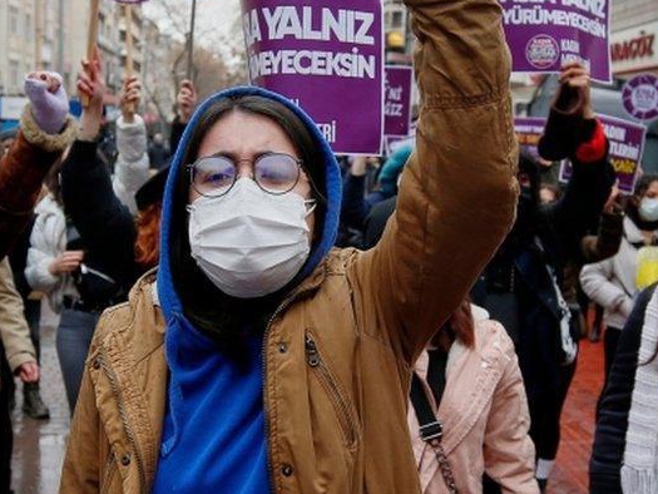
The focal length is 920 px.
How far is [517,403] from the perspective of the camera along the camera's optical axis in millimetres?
2694

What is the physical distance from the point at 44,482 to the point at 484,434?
398 centimetres

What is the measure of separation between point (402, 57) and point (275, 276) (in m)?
31.3

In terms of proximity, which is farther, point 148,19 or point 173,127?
point 148,19

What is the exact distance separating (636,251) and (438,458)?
158 inches

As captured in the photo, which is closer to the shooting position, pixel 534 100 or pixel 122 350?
pixel 122 350

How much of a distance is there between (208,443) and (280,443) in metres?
0.16

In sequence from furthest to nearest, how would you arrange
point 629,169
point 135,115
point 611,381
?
1. point 629,169
2. point 135,115
3. point 611,381

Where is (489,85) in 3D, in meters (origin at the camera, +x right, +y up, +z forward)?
(0.26, 0.26, 1.48)

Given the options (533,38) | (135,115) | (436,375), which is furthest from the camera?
(533,38)

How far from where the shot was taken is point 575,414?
24.7 feet

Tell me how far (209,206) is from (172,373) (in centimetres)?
33

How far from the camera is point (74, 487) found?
193 cm

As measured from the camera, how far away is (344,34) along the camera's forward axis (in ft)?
12.7

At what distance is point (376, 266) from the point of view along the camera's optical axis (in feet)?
5.74

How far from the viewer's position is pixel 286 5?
3.78 m

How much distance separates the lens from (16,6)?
165 feet

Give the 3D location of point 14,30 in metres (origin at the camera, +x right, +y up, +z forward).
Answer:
(-16.75, 11.56, 49.83)

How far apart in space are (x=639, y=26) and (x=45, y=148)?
61.1 ft

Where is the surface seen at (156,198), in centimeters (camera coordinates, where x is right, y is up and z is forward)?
(-74, 21, 401)

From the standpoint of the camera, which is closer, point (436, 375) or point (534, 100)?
point (436, 375)

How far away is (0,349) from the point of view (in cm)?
526

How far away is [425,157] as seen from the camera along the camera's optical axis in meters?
1.55
